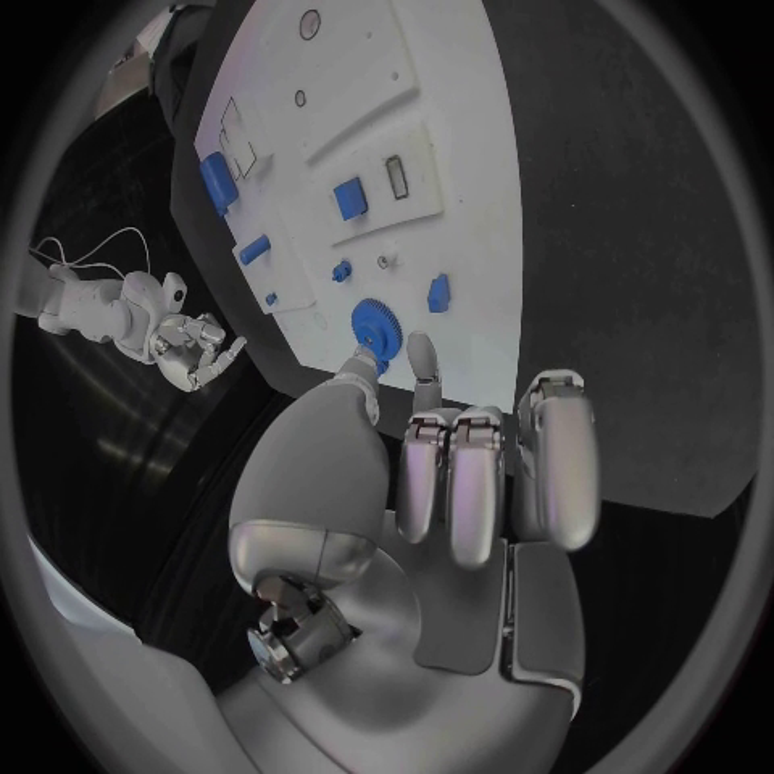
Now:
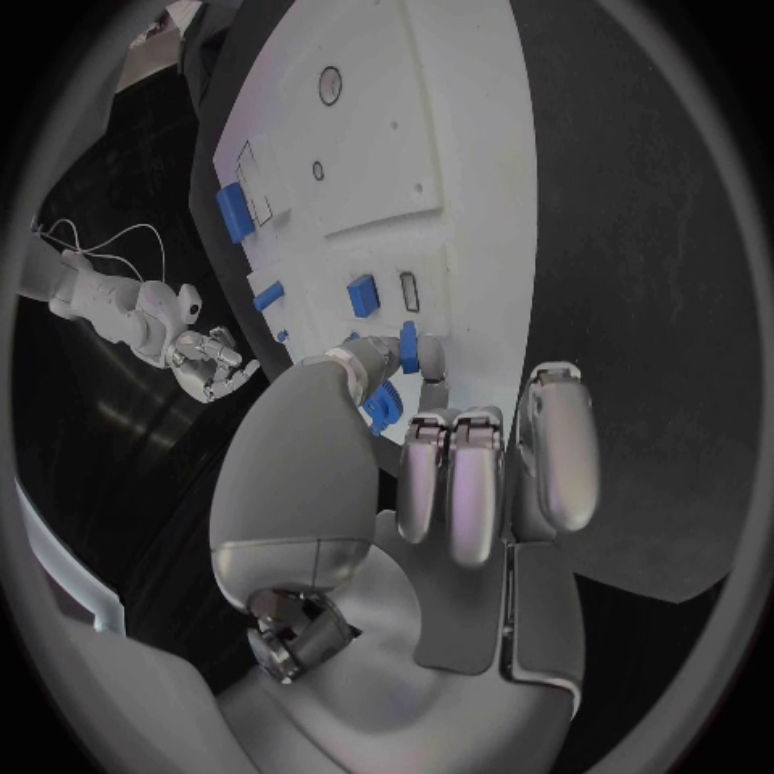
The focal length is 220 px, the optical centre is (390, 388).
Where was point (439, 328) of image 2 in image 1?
[431, 205]
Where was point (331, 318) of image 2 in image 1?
[319, 255]
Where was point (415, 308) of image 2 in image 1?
[404, 194]
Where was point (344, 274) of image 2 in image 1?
[330, 191]
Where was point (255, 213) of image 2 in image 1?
[239, 169]
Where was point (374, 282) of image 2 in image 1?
[361, 183]
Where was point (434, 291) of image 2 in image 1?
[421, 165]
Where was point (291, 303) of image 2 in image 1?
[277, 258]
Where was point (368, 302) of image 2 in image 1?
[356, 200]
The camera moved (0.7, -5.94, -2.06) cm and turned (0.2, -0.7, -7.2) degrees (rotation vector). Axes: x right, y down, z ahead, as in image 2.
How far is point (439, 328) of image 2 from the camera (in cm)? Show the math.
In image 1: (431, 205)
Lens distortion: too large to triangulate
Depth ≈ 14.6 cm
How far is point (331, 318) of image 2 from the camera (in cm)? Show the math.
In image 1: (319, 255)
Lens distortion: too large to triangulate
Depth ≈ 23.3 cm
